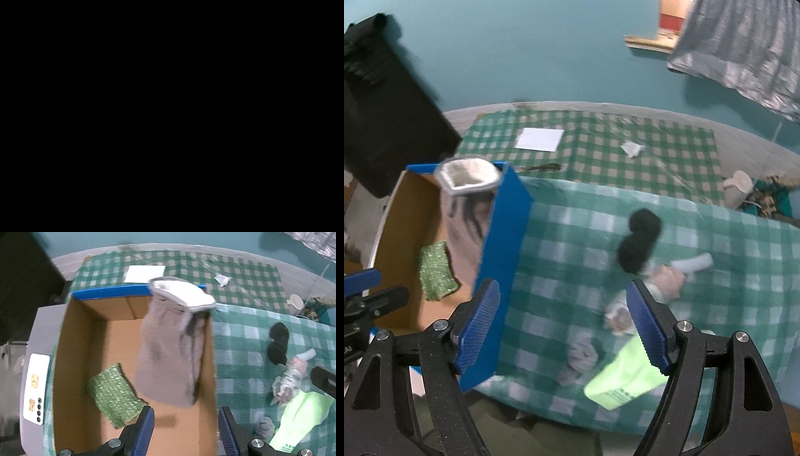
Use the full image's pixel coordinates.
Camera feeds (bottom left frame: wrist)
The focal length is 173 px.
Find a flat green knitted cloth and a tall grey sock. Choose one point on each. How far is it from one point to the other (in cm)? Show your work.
Flat green knitted cloth: pixel (114, 397), depth ≈ 29.0 cm
Tall grey sock: pixel (172, 350), depth ≈ 24.0 cm
Gap across the image ≈ 13.5 cm
Depth gap = 29.0 - 24.0 = 5.0 cm
Straight-line distance = √(gap across the image² + depth gap²) = √(13.5² + 5.0²) = 14.4 cm
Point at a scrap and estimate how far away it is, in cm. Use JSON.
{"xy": [223, 279], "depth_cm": 75.8}
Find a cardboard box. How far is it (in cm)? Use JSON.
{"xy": [140, 294], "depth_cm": 25.3}
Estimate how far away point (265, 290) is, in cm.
77.9
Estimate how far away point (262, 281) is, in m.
0.79
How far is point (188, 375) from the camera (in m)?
0.26
